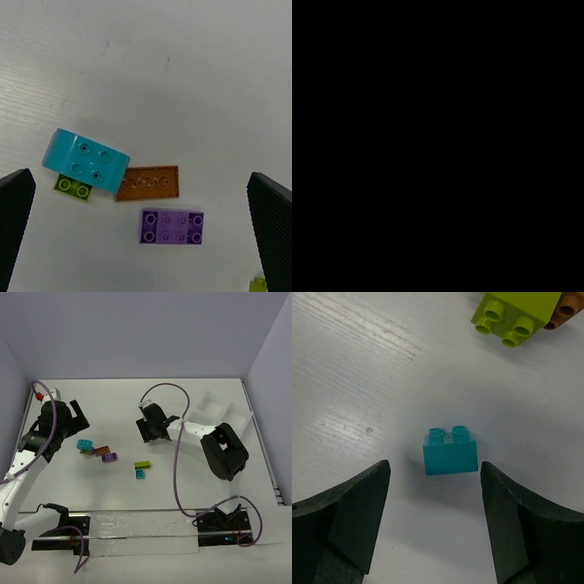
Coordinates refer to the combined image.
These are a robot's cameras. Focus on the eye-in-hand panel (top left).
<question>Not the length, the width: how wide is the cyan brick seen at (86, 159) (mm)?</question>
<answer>31 millimeters</answer>
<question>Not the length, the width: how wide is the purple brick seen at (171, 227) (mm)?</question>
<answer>32 millimeters</answer>
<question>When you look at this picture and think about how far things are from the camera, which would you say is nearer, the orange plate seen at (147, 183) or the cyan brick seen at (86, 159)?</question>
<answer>the cyan brick</answer>
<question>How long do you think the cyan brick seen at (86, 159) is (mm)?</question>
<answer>62 millimeters</answer>
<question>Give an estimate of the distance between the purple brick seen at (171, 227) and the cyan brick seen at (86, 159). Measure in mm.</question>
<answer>124 millimeters</answer>
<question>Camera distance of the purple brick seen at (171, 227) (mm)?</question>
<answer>359 millimeters</answer>
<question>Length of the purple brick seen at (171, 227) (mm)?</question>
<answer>61 millimeters</answer>
